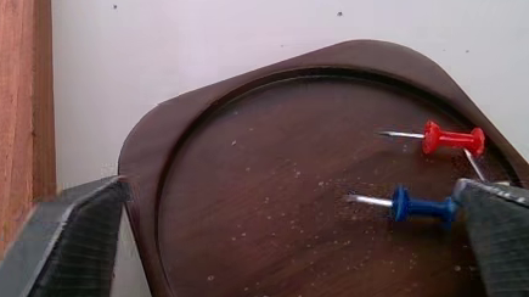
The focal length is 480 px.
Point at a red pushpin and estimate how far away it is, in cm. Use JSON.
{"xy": [434, 138], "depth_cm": 11.8}
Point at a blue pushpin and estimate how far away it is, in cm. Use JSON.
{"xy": [405, 206], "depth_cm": 11.0}
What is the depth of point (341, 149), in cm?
12.1
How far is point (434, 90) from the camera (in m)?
0.131
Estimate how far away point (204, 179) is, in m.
0.116
